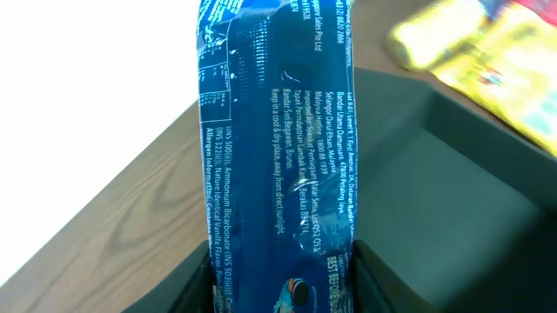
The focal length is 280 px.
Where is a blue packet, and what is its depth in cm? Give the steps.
Pixel: (277, 105)
Edges: (202, 158), (356, 153)
Size in pixels = √((356 − 202)² + (158 − 153)²) = 154 px
Actual size ≈ 4.2 cm
Depth = focal length × actual size ÷ size in pixels = 280 × 4.2 ÷ 154 = 7.6 cm
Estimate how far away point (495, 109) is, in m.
0.306
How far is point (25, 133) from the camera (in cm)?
35.5
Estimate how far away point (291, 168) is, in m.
0.072
